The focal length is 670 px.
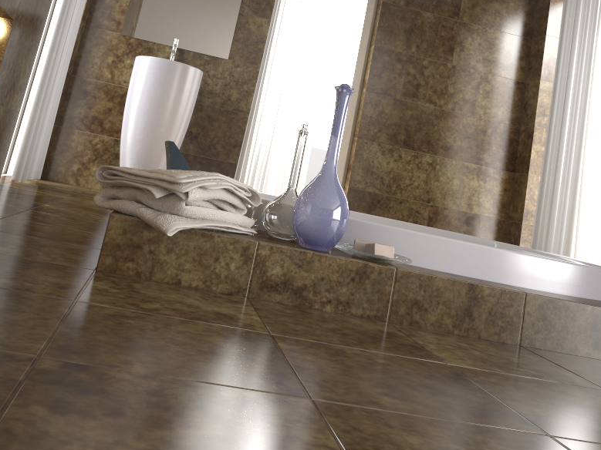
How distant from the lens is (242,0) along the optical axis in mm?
4646

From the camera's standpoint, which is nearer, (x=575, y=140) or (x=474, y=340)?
(x=474, y=340)

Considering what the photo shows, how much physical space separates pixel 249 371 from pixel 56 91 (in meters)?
3.33

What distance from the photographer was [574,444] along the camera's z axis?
38.4 inches

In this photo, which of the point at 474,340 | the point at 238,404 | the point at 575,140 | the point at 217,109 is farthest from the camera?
the point at 217,109

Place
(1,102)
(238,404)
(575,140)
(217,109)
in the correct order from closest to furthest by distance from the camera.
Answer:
(238,404), (1,102), (575,140), (217,109)

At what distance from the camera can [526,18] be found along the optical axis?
5092 mm

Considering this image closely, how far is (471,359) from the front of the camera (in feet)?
4.64

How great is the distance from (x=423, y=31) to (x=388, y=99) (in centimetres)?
61

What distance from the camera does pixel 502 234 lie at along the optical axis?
5178 millimetres

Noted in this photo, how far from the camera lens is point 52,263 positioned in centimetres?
148

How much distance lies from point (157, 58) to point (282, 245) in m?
2.92

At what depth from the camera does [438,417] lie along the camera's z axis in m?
0.97

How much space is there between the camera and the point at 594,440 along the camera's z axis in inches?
40.2

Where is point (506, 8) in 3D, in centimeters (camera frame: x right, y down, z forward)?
(164, -168, 505)

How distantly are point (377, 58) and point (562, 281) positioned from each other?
3.29m

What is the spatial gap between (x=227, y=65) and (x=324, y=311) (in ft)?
11.1

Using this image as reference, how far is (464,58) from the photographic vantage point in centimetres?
501

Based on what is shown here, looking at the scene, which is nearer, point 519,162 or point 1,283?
point 1,283

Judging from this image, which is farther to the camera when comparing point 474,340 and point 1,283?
point 474,340

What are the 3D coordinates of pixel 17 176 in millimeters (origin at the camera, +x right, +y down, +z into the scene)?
(-1438, -246, 3444)

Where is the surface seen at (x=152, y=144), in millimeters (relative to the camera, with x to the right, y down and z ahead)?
(-934, -498, 4217)

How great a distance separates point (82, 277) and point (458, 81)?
415 cm
